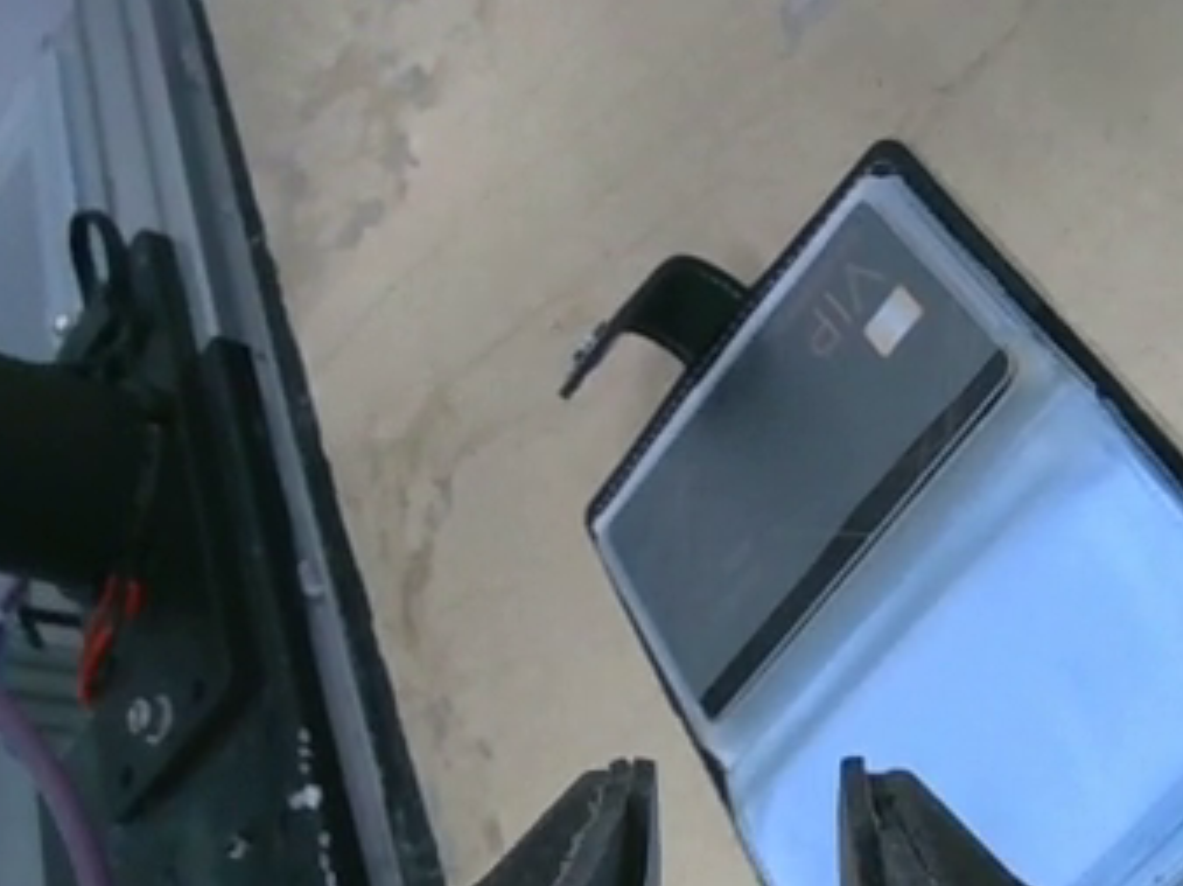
| max dimension of the black credit card at (859, 383) | 88 mm |
| depth to the black credit card at (859, 383) | 271 mm |
| depth at the black card holder | 307 mm |
